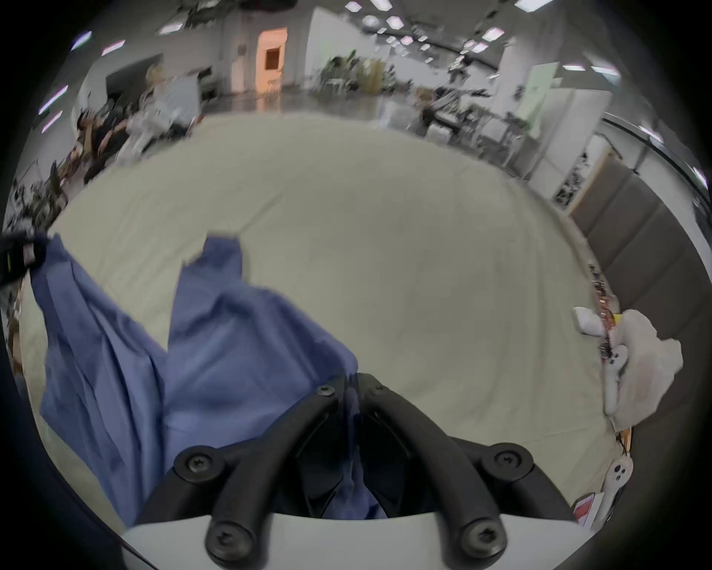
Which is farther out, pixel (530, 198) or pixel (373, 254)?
pixel (530, 198)
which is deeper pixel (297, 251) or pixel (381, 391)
pixel (297, 251)
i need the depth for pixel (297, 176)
around 30.0cm
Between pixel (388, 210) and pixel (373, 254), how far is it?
around 8.9cm
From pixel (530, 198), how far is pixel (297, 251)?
around 70.0cm
